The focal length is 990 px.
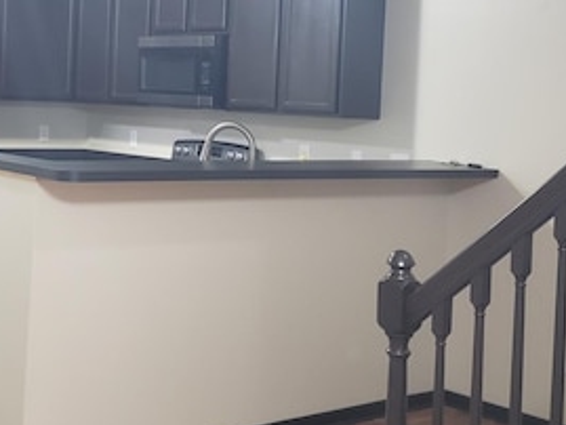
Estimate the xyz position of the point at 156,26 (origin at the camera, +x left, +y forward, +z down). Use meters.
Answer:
(0.75, 5.83, -1.11)

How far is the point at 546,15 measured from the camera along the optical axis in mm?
4310

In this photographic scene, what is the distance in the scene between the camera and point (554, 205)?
2.16 meters

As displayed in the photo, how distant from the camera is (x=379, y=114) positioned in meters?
4.99

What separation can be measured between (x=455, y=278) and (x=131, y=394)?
167 centimetres

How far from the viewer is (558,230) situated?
217cm

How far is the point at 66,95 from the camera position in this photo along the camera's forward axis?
256 inches

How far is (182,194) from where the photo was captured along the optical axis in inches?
142

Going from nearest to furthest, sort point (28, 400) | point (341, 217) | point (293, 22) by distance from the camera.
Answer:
point (28, 400)
point (341, 217)
point (293, 22)

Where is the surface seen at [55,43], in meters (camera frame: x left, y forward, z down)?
(1.51, 6.42, -1.12)

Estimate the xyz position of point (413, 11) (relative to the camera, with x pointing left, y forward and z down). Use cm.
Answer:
(-63, 483, -98)

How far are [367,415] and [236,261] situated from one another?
3.42ft

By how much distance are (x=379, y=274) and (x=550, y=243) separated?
2.34 ft

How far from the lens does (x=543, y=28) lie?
432 cm

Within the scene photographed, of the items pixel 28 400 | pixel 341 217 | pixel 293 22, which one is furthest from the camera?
pixel 293 22

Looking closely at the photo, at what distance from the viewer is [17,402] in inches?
133

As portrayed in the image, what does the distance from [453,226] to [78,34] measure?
3057mm

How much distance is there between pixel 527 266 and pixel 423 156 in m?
2.64

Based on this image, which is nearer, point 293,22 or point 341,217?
point 341,217

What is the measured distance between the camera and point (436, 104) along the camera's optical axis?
4.77 meters

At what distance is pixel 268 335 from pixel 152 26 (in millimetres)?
2555

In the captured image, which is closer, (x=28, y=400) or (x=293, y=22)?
(x=28, y=400)

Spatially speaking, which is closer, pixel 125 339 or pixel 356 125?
pixel 125 339
